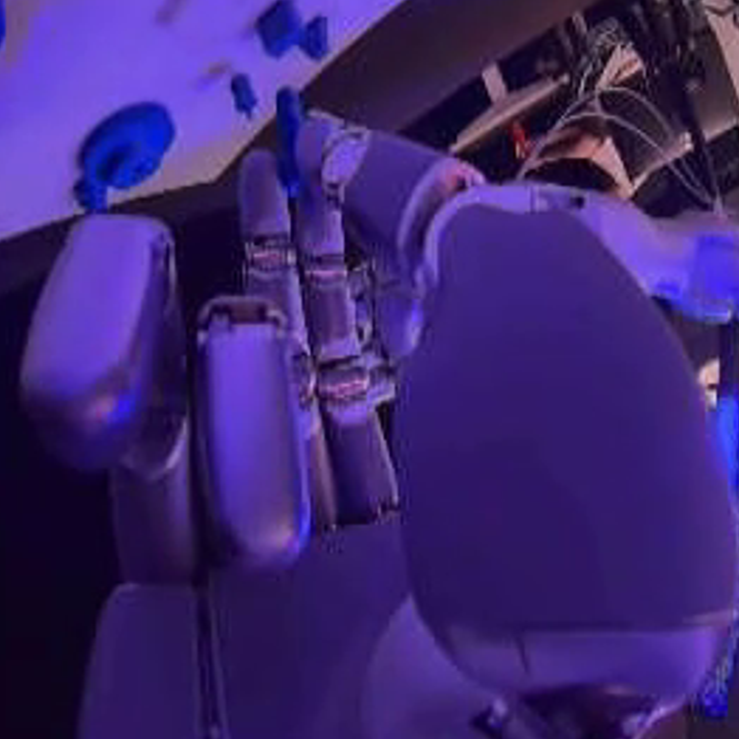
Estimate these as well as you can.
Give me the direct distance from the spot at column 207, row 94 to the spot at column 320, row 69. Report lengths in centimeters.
approx. 10.5 cm
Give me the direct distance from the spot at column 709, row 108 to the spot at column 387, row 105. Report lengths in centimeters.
approx. 140.6 cm
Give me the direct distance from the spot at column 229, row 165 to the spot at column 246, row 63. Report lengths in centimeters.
approx. 16.2 cm
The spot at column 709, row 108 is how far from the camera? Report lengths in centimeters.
approx. 90.5 cm
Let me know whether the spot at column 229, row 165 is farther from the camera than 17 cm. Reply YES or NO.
YES
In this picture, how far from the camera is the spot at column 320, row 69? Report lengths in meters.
approx. 0.266 m
